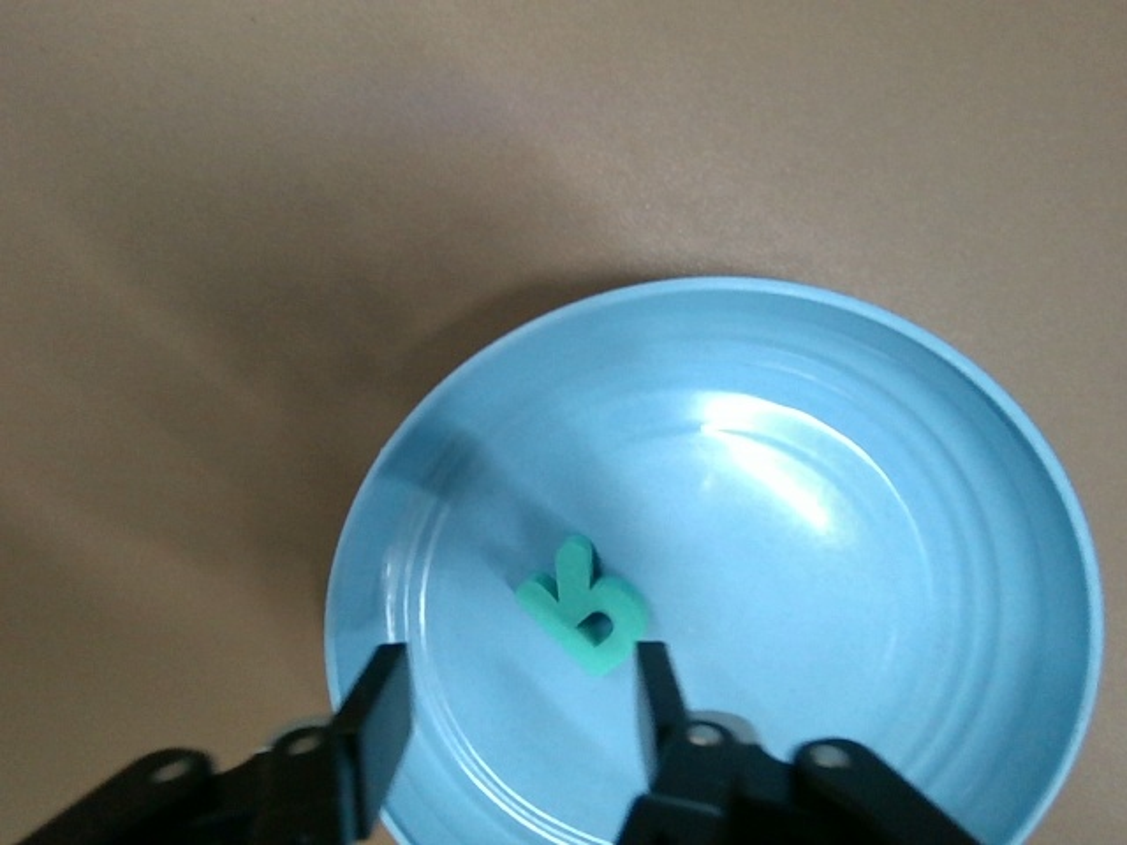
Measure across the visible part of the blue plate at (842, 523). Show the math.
Physical span ≈ 18.6 cm
Edge pixels: (335, 562), (1094, 559)
Span in the image = sqrt((1094 - 335)^2 + (562 - 559)^2) = 759 px
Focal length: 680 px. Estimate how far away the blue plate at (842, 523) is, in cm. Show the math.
Depth = focal length * physical span / span in the image = 680 * 18.6 / 759 = 16.7 cm
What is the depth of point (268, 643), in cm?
20.3
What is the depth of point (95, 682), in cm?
20.7
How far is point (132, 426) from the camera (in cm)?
19.1
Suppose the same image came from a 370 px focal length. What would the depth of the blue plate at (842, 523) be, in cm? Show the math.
Depth = focal length * physical span / span in the image = 370 * 18.6 / 759 = 9.1 cm
